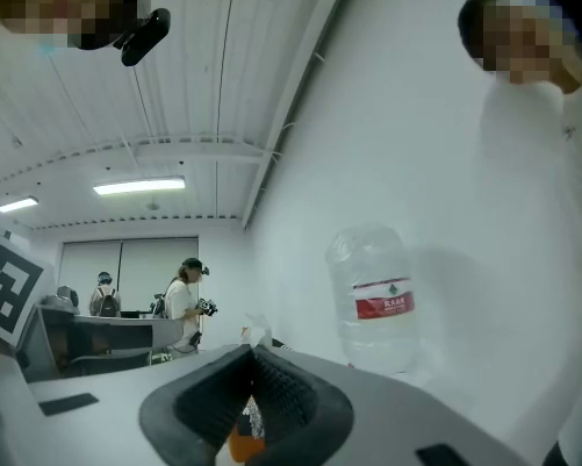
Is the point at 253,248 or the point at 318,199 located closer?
the point at 318,199

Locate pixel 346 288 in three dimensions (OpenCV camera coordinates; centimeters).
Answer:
(17.8, 16.9, 52.8)

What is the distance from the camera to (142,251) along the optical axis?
2.800 meters

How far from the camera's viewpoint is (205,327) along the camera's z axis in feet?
8.295

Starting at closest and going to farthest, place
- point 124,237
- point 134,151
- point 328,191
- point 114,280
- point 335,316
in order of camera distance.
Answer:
point 335,316 → point 328,191 → point 134,151 → point 114,280 → point 124,237

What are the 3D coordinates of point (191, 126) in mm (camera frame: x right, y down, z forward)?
(-980, -1159, 1526)

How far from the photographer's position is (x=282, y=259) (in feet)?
6.192

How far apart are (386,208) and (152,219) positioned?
12.775ft

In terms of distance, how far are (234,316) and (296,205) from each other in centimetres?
230.4

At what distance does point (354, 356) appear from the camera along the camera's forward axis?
18.02 inches

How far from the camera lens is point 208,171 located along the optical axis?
2202mm

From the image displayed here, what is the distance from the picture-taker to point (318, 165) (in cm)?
127.3

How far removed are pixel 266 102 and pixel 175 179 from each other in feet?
4.133

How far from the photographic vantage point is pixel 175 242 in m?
3.122

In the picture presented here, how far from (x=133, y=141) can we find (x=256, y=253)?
2.481 metres

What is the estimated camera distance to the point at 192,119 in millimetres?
1463

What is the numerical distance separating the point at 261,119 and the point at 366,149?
4.301 ft

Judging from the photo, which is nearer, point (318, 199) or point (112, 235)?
point (318, 199)

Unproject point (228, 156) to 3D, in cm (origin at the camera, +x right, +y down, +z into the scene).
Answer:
(-66.9, -87.7, 182.5)

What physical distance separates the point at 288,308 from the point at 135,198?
2.955 metres

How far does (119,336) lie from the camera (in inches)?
3.24

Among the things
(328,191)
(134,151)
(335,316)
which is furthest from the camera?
(134,151)
